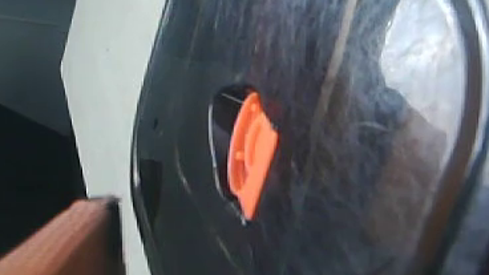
### How far ahead of the fingertips, along the approach axis, is the lid at (342, 134)? Give it in inches. Tell me briefly.
Approximately 0.4 in.

### You're looking through the wrist camera. How would you move to aim straight at the lid at (342, 134)? Give it in inches. Reply in plain English.
0.3 in to the right and 0.7 in up to line up with the lid at (342, 134).

